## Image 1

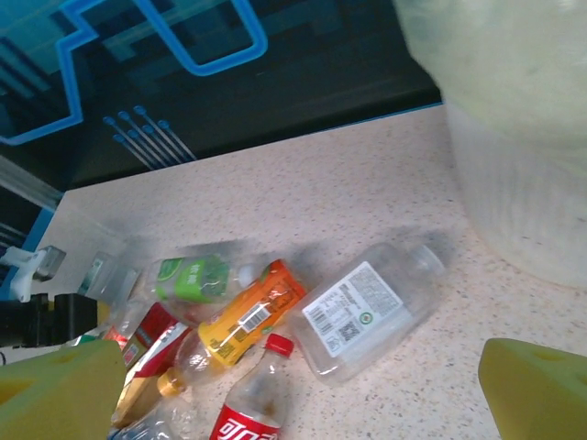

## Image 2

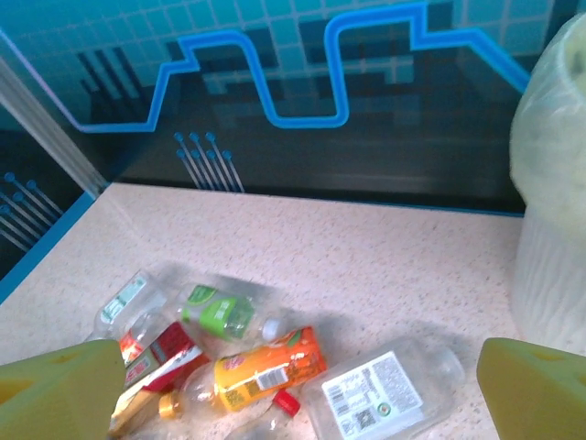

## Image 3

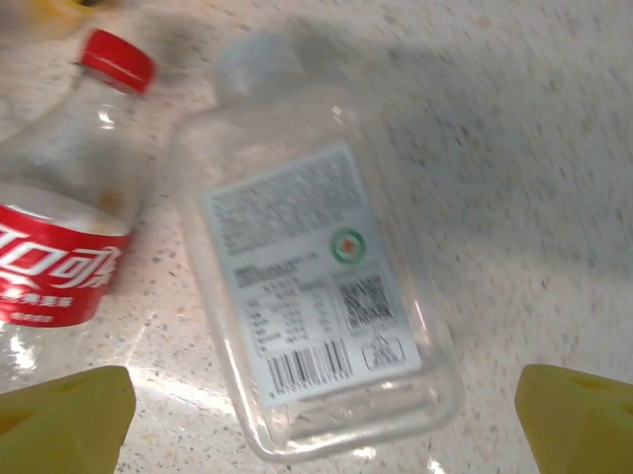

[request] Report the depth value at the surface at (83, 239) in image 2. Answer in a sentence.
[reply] The surface at (83, 239) in image 2 sits about 73.9 centimeters away.
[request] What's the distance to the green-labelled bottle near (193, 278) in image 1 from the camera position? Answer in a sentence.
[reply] The green-labelled bottle near (193, 278) in image 1 sits about 44.9 centimeters away.
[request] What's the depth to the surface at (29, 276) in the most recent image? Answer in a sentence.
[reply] It's about 15.5 centimeters away.
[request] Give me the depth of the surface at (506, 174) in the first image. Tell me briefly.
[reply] 23.8 centimeters, roughly.
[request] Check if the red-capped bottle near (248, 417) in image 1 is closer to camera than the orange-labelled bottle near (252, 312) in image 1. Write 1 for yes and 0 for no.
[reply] 1
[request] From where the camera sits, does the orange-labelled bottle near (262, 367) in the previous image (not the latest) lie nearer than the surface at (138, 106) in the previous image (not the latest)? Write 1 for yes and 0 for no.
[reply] 1
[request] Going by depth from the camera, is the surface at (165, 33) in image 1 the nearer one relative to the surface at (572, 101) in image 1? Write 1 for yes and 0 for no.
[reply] 0
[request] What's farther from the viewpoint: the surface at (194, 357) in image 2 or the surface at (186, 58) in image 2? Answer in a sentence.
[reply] I'd go with the surface at (186, 58) in image 2.
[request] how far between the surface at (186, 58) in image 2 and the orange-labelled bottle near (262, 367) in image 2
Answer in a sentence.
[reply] I'd say 44.4 centimeters.
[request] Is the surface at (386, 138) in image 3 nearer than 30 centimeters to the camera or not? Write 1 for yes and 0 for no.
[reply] 1
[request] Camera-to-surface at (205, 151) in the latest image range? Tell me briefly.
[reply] Close to 20.0 centimeters.
